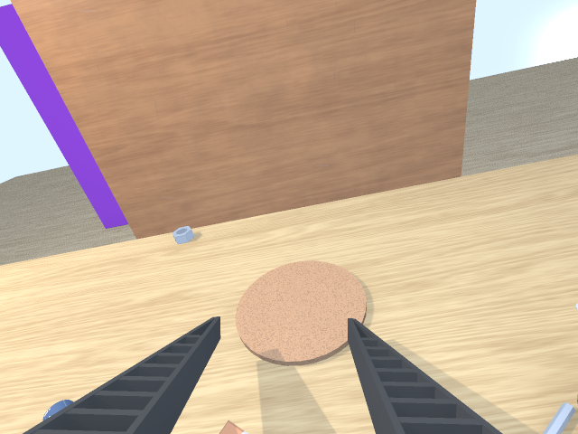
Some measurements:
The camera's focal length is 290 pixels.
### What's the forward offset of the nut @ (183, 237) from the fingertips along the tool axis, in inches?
5.7 in.

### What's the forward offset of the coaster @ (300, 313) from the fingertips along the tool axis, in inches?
1.1 in.

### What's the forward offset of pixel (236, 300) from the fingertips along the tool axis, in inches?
2.1 in.

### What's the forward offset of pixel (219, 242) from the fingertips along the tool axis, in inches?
5.4 in.

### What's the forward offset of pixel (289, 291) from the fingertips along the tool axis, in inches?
1.9 in.

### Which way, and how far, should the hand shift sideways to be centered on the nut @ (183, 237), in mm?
Left 116 mm.

